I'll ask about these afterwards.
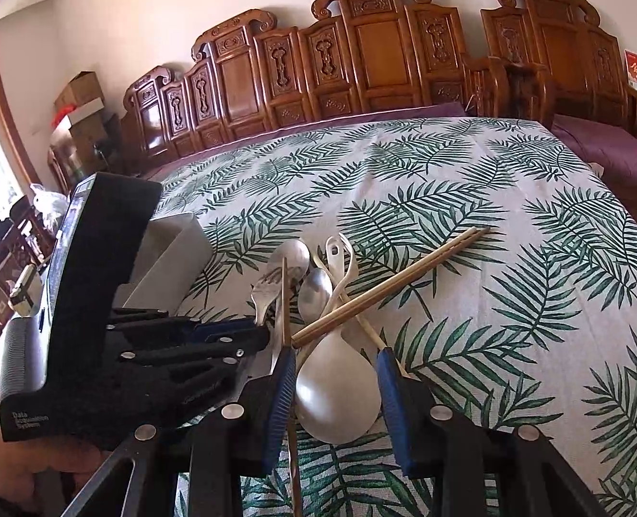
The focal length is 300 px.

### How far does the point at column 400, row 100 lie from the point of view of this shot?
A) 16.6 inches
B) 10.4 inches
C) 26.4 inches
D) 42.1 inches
D)

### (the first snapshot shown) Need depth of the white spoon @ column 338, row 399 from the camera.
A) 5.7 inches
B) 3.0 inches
A)

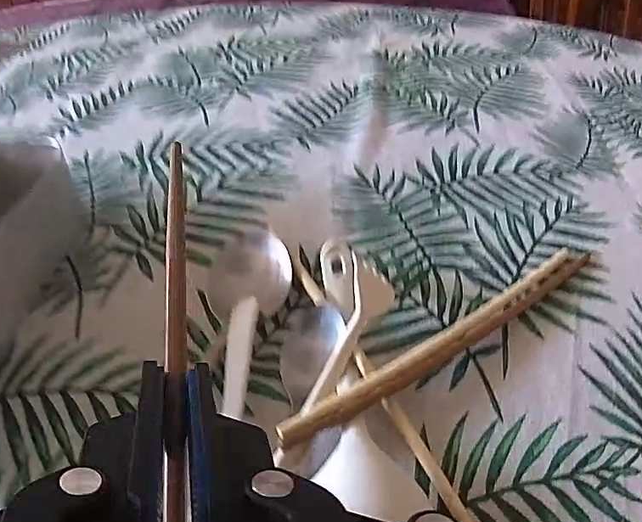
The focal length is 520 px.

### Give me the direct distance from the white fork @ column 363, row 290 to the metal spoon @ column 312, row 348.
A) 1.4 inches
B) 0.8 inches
A)

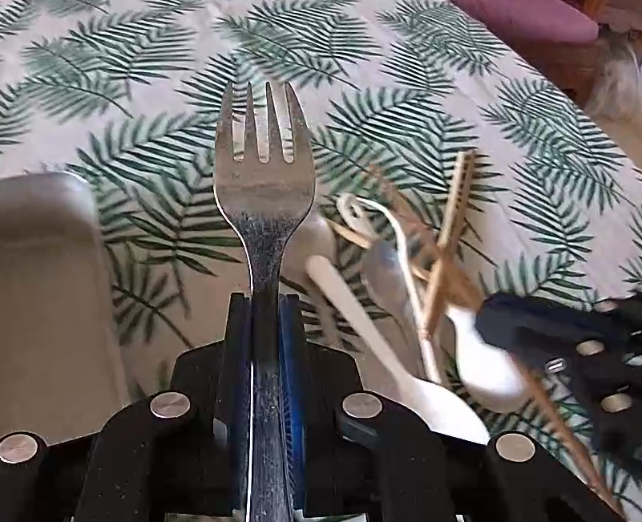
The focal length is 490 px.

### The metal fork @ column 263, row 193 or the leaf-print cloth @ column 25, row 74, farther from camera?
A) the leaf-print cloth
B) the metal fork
A)

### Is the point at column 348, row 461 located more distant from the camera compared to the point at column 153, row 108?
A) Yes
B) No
B)

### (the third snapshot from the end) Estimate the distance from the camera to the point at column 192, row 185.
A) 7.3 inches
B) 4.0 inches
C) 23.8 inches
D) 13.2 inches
C)

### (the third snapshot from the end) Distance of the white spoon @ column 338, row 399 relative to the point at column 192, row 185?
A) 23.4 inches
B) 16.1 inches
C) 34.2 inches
A)

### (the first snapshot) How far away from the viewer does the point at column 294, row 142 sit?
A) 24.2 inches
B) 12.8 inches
A)

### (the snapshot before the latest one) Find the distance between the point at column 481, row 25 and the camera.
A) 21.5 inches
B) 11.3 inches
A)

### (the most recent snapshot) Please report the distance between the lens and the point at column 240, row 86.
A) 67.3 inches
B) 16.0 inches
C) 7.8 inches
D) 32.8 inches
B)

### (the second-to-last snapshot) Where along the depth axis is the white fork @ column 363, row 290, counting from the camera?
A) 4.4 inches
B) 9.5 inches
B)

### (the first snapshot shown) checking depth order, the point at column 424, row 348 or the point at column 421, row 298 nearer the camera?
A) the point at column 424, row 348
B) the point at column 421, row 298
A)

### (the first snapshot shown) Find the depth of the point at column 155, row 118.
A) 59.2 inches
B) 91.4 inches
A)

